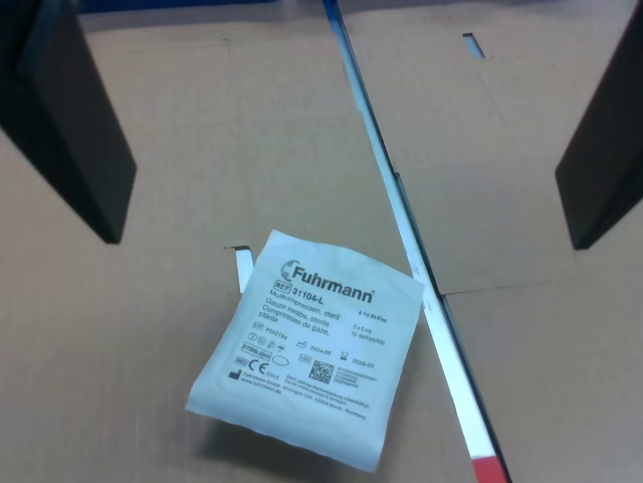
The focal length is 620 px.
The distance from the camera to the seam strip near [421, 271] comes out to 12.1 inches.
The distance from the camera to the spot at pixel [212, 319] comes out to 11.2 inches.
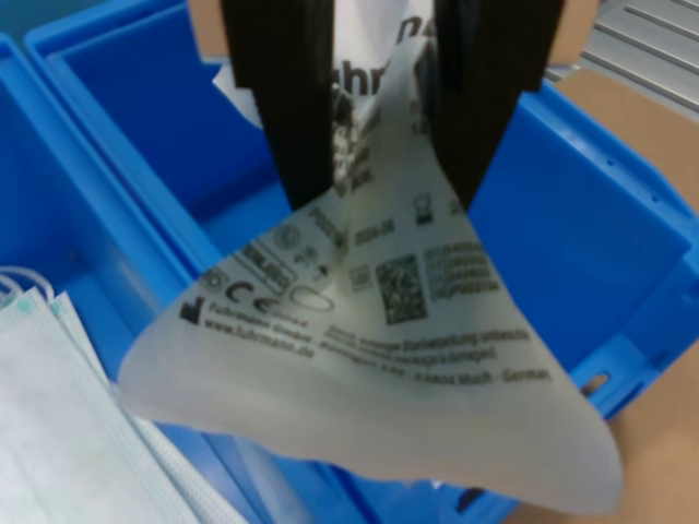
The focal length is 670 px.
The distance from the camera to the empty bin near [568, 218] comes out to 10.7 inches.
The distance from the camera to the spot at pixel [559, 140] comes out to 10.0 inches.
